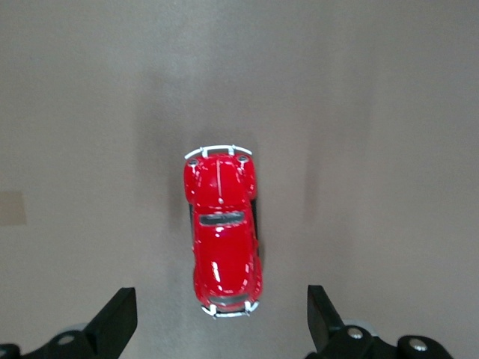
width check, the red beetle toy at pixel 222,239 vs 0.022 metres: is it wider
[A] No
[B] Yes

B

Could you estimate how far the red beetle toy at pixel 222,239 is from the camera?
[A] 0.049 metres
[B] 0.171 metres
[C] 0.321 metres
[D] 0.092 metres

B

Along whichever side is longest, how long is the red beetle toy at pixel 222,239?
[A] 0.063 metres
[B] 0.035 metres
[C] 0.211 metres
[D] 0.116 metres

D

